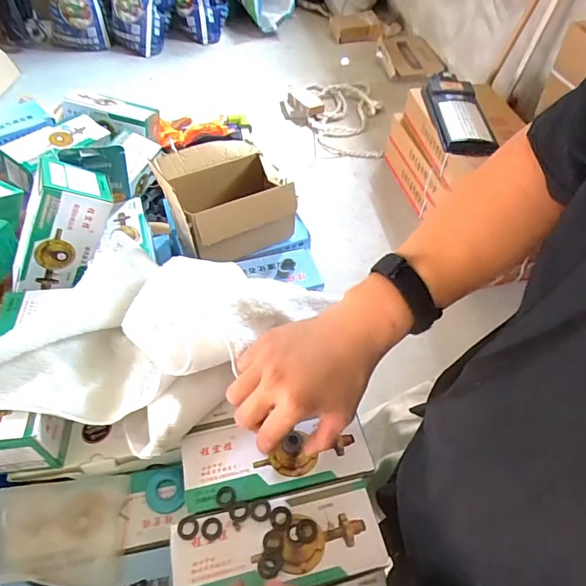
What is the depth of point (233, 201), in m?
0.512
